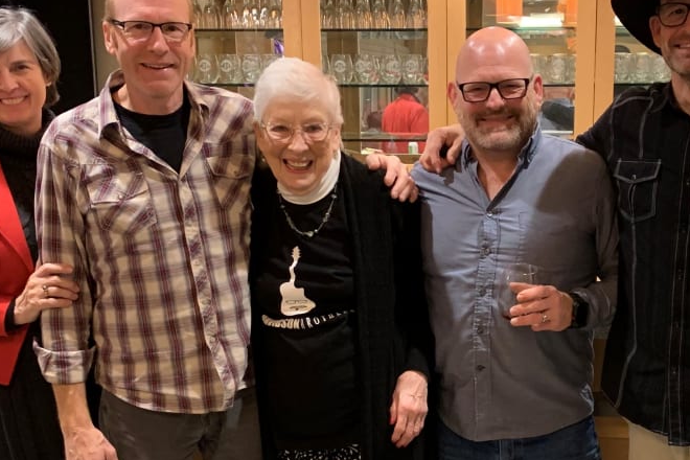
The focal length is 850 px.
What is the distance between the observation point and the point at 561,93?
159 inches

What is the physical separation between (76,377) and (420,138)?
2783mm

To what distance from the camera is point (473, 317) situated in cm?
164

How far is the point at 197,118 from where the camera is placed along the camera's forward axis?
1.67m

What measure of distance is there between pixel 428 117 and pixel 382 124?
9.6 inches

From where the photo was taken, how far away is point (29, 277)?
1692mm

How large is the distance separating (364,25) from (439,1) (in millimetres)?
402

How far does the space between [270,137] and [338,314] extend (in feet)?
1.18

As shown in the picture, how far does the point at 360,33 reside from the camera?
4203 millimetres

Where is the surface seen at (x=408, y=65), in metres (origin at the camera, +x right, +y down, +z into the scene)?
(0.31, -0.81, 4.17)

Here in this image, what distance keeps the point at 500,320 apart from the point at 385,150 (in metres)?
2.73

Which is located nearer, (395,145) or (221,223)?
(221,223)

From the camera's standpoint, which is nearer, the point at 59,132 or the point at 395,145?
the point at 59,132

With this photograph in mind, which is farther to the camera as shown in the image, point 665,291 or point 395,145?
point 395,145

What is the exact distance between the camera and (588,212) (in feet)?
5.35

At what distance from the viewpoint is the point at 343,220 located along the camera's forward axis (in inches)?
64.6

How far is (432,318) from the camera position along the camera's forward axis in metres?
1.71

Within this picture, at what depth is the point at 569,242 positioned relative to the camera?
1623 millimetres

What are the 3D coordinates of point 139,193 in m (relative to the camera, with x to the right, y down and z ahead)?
(-0.38, -0.07, 1.61)

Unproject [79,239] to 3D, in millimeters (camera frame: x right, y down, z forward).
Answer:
(-500, 20, 1638)

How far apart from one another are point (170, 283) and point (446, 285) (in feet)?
1.75
